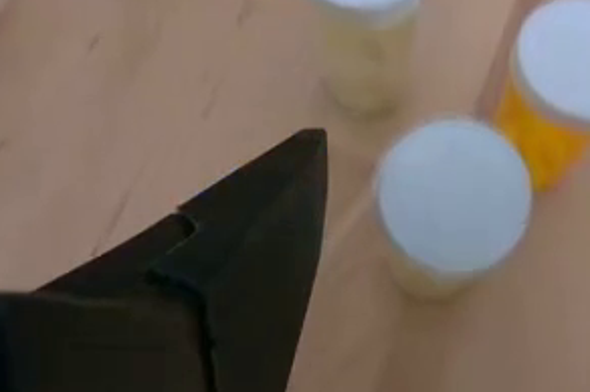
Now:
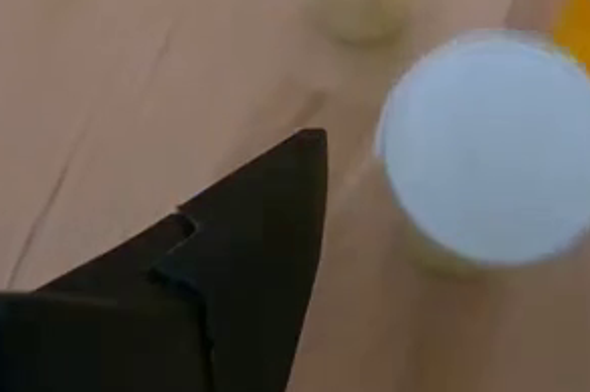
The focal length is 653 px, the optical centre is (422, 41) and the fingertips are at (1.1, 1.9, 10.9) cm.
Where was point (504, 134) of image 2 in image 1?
[461, 186]
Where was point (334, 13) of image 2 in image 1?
[346, 90]
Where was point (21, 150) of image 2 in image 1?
[89, 184]
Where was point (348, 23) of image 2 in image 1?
[357, 98]
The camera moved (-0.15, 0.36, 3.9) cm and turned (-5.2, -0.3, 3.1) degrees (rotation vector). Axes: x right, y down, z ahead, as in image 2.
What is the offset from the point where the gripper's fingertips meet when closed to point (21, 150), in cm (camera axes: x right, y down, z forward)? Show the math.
In image 1: (89, 184)
Lens distortion: small
With the camera's turn undone = (89, 184) rotated by (5.2, 0.3, -3.1) degrees = (105, 140)
Disparity in x = 105 − 21 = 84 px
Pixels from centre = 105 − 422 = -317 px
Depth = (focal length × move right − pixels from centre × move ahead) ÷ disparity = (653 × (-0.15) − (-317) × 3.9) ÷ 84 = (-97.95 − (-1236.3)) ÷ 84 = 1138.35 ÷ 84 = 13.6 cm
Right of the camera = (x − centre x) × depth ÷ focal length = (21 − 422) × 13.6 ÷ 653 = -8.4 cm
Down from the camera = (y − centre y) × depth ÷ focal length = (150 − 41) × 13.6 ÷ 653 = 2.3 cm
From the fingertips = (right, down, depth) − fingertips = (-8.4, 2.3, 13.6) − (1.1, 1.9, 10.9) = (-9.5, 0.4, 2.7) cm
Is that point where the fingertips would close? no
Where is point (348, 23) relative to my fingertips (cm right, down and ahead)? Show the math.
In image 1: (357, 98)
Lens distortion: small
With the camera's turn undone = (357, 98) rotated by (5.2, 0.3, -3.1) degrees = (362, 42)
Disparity in y = 42 − 23 = 19 px
Pixels from centre = 42 − 41 = 1 px
Depth = (focal length × move down − pixels from centre × move ahead) ÷ disparity = (653 × 0.36 − 1 × 3.9) ÷ 19 = (235.08 − 3.9) ÷ 19 = 231.18 ÷ 19 = 12.2 cm
Right of the camera = (x − centre x) × depth ÷ focal length = (348 − 422) × 12.2 ÷ 653 = -1.4 cm
Down from the camera = (y − centre y) × depth ÷ focal length = (23 − 41) × 12.2 ÷ 653 = -0.3 cm
From the fingertips = (right, down, depth) − fingertips = (-1.4, -0.3, 12.2) − (1.1, 1.9, 10.9) = (-2.5, -2.2, 1.3) cm
Is that point where the fingertips would close? no
